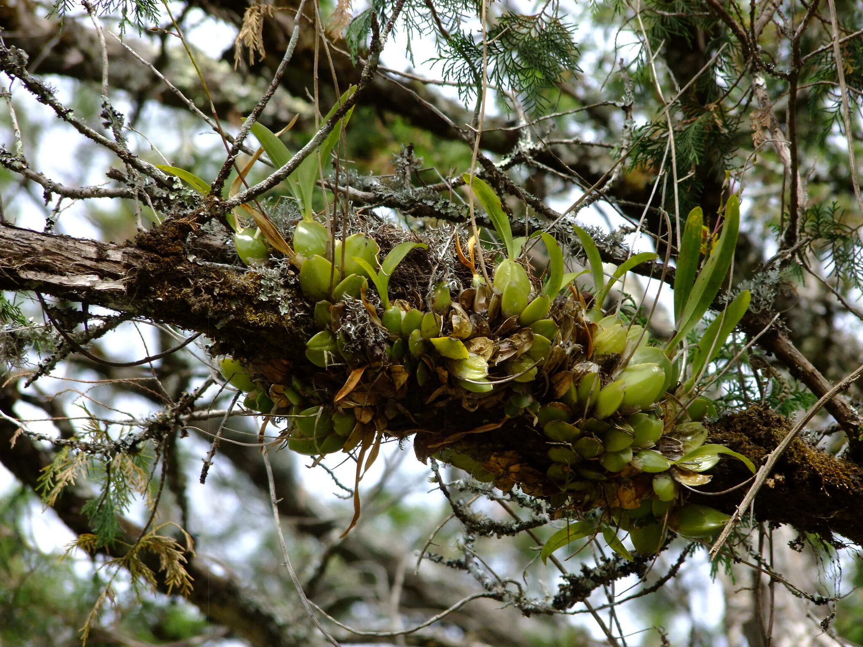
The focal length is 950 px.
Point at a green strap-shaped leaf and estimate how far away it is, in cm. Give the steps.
Position in the image: (710, 274)
Edges: (672, 351), (740, 204)
Size in pixels = √((740 − 672)² + (351 − 204)²) = 162 px
Real size ≈ 13.1 cm
Distance = focal length × real size / size in pixels = 950 × 13.1 / 162 = 76.8 cm
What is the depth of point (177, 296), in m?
0.671
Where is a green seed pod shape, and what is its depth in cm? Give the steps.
Position in the image: (696, 520)
Edges: (668, 520), (727, 520)
Size in pixels = 727 − 668 = 59 px
Real size ≈ 4.8 cm
Distance = focal length × real size / size in pixels = 950 × 4.8 / 59 = 77.3 cm
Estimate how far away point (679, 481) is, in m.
0.741
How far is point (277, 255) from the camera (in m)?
0.712
